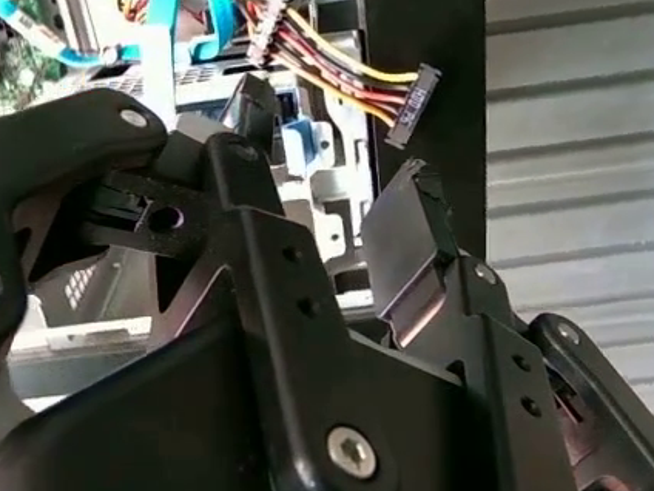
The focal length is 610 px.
Of the spot at (162, 37) and the spot at (67, 365), the camera is farther from the spot at (67, 365).
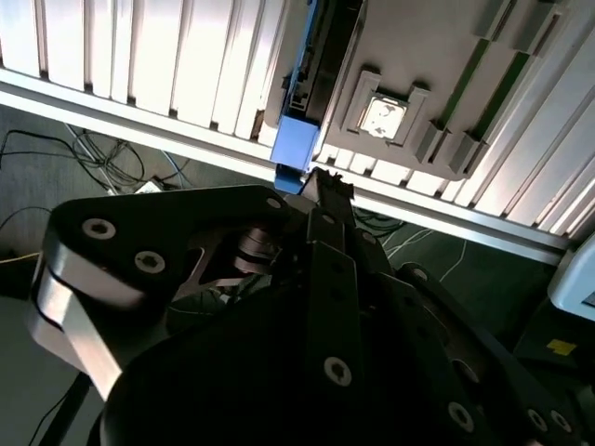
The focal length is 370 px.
Of the spot at (520, 293) and the spot at (455, 124), the camera is farther from the spot at (520, 293).
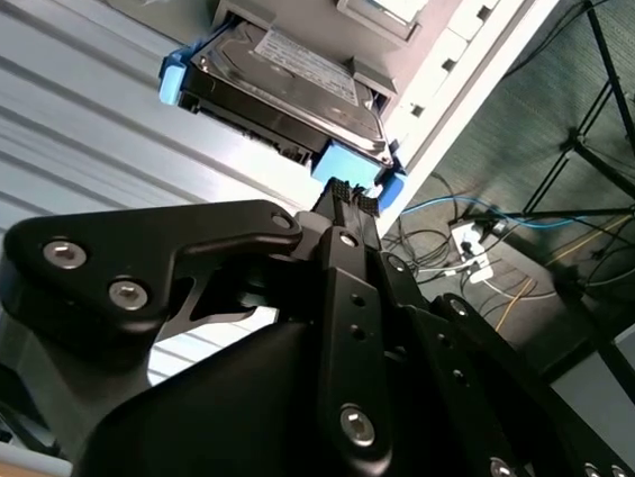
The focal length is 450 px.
Of the spot at (8, 7) and the spot at (199, 377), the camera is farther from the spot at (8, 7).
